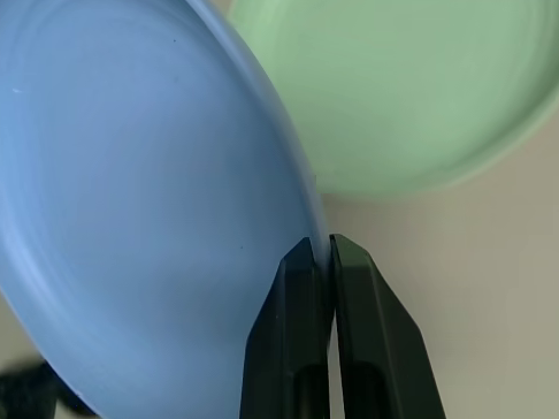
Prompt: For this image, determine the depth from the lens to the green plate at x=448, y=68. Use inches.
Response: Approx. 8.8 inches.

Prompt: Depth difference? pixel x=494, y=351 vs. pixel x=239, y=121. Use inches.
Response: Approx. 2.2 inches.

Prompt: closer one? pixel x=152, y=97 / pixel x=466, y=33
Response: Pixel x=152, y=97.

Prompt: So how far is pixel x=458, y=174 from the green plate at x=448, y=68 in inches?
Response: Approx. 2.2 inches.

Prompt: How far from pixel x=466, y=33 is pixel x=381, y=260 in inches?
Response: Approx. 4.7 inches.

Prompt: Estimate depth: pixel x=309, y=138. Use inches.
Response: Approx. 9.9 inches.

